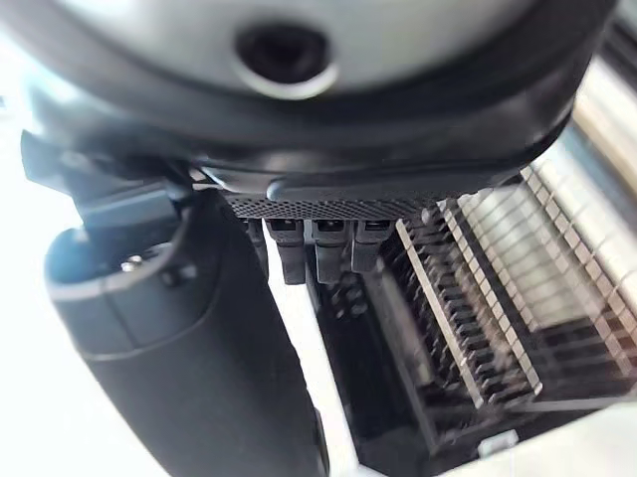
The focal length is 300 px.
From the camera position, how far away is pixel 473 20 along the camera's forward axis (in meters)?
0.039

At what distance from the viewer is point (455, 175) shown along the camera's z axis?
6.3 centimetres

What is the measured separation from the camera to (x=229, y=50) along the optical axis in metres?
0.040

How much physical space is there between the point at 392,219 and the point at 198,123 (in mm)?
70

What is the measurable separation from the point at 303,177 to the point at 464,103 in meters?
0.030

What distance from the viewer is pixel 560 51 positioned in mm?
44

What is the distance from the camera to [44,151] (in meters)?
0.050

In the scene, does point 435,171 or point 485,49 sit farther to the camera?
point 435,171

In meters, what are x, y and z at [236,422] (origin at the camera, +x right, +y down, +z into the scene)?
(-0.017, 0.036, 0.063)

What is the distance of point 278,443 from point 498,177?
0.079m

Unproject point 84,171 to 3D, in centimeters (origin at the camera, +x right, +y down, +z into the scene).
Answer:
(-3.9, -1.3, 5.1)

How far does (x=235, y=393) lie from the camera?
0.199 ft

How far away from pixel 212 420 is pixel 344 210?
62 millimetres

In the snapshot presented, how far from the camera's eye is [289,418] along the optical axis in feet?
0.240

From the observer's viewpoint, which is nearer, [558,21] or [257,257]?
[558,21]

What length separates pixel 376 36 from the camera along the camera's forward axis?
3.9 cm

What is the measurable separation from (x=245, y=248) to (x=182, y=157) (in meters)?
0.021

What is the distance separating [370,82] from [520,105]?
27 mm

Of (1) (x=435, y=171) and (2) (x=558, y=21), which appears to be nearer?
(2) (x=558, y=21)

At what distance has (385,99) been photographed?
0.047 metres

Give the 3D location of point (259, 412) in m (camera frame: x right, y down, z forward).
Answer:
(-0.013, 0.036, 0.066)
